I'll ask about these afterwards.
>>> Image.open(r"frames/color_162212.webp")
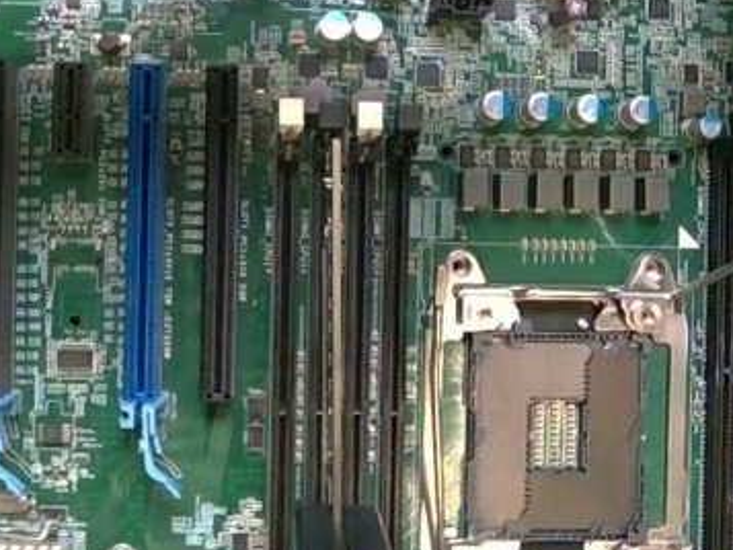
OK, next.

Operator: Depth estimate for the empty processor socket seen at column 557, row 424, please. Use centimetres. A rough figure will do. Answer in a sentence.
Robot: The camera is 24 cm from the empty processor socket seen at column 557, row 424.
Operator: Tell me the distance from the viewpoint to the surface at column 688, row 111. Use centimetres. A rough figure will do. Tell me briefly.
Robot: Somewhere near 24 cm.
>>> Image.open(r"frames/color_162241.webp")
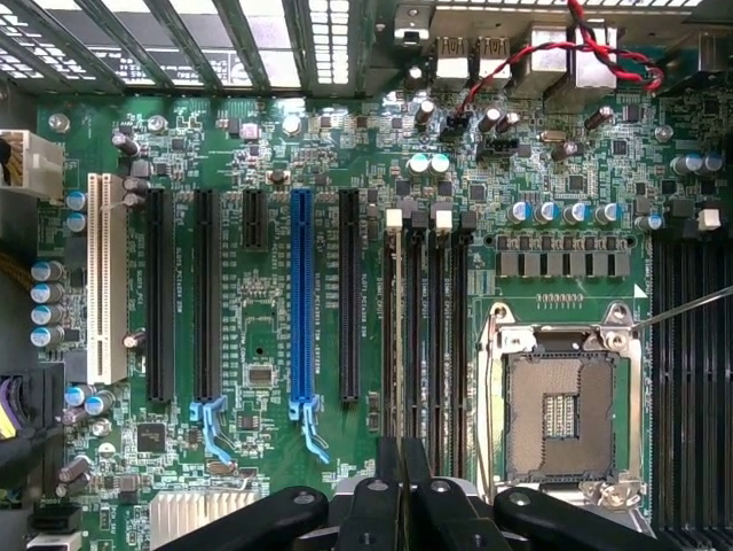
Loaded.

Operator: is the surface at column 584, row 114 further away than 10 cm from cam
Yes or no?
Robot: Yes
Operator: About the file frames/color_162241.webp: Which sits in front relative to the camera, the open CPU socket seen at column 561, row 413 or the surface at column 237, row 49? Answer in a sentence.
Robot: The surface at column 237, row 49 is nearer the lens.
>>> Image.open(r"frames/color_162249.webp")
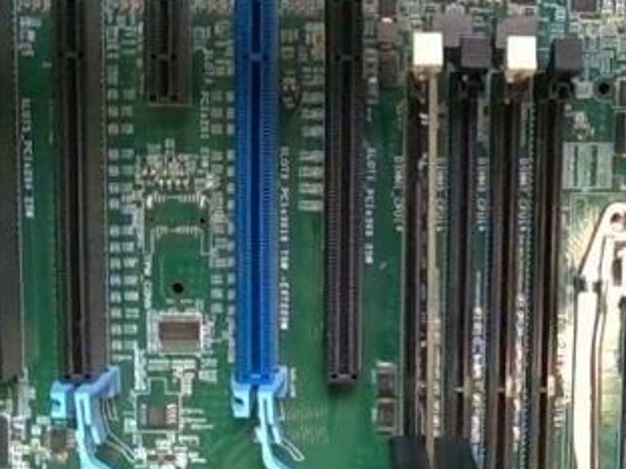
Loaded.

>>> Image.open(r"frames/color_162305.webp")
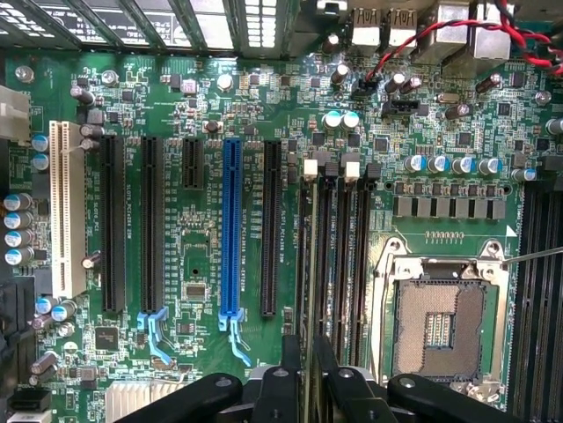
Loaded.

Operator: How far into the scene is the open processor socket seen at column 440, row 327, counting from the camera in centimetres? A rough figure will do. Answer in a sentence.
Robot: The open processor socket seen at column 440, row 327 sits about 19 cm away.
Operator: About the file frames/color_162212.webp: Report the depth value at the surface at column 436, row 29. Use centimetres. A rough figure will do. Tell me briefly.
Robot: Depth: 23 cm.
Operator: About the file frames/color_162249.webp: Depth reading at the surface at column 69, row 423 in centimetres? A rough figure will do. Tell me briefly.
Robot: 20 cm or so.
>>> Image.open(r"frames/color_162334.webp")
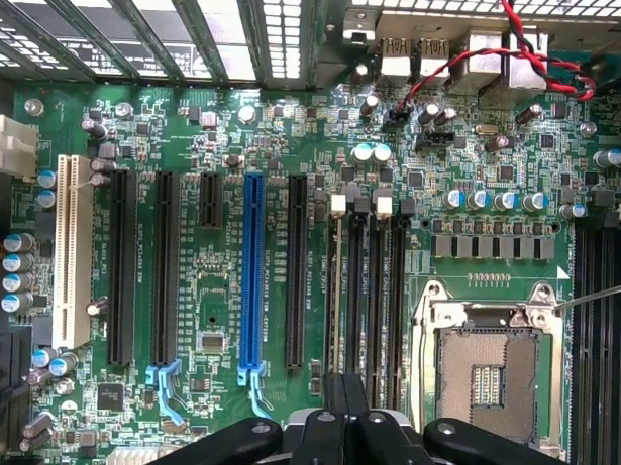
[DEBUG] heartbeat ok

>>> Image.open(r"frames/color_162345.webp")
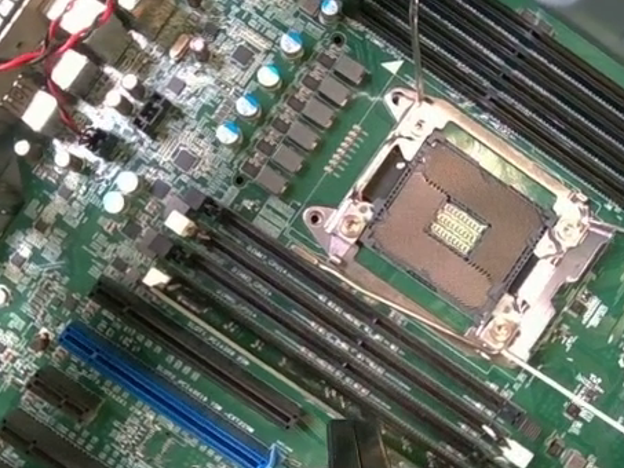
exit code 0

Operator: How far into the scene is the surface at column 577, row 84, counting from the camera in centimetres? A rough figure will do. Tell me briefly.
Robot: Roughly 21 cm from the viewpoint.
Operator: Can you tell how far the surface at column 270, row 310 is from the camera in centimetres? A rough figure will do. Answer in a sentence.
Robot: The surface at column 270, row 310 sits about 21 cm away.
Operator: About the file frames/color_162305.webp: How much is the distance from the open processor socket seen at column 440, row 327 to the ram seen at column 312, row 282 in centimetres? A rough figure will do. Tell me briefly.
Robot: About 8 cm, straight-line.
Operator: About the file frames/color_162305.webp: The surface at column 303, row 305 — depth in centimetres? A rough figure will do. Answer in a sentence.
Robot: It's roughly 19 cm from the lens.
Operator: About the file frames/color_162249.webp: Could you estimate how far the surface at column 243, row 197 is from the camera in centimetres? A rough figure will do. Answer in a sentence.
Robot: It's roughly 19 cm from the lens.
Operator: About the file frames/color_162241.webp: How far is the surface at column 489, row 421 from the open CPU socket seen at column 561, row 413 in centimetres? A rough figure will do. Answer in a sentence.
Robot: It's about 3 cm.
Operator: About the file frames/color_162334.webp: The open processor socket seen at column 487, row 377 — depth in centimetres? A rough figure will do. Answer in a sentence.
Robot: Its depth is about 20 cm.
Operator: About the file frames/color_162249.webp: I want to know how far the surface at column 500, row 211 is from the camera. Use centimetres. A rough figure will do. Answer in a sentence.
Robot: That's 19 cm.
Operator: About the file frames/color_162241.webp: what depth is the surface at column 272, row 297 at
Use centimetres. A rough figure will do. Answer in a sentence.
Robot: Its depth is about 20 cm.
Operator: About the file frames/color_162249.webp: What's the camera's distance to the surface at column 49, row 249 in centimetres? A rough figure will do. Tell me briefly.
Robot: About 20 cm.
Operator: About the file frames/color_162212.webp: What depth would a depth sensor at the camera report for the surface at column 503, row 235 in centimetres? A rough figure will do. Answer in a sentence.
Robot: The surface at column 503, row 235 sits about 24 cm away.
